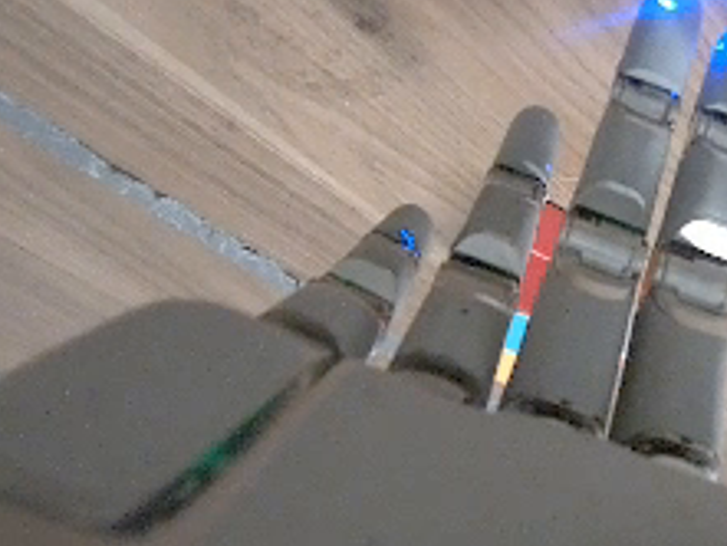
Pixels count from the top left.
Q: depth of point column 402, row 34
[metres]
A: Depth: 0.243 m.
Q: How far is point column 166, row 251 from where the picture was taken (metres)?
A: Somewhere near 0.392 m.
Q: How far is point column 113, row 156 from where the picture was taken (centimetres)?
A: 34.5 cm.
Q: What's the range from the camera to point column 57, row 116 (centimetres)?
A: 33.5 cm or so.
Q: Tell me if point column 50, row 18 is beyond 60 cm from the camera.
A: no
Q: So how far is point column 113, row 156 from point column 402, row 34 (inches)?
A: 5.9 in
